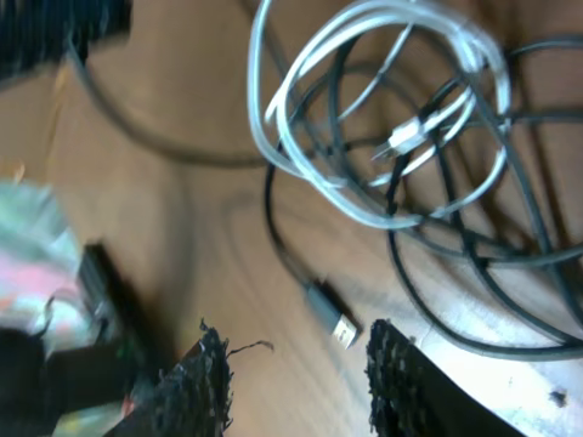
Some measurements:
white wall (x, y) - no white wall in this image
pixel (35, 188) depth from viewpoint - 80 cm
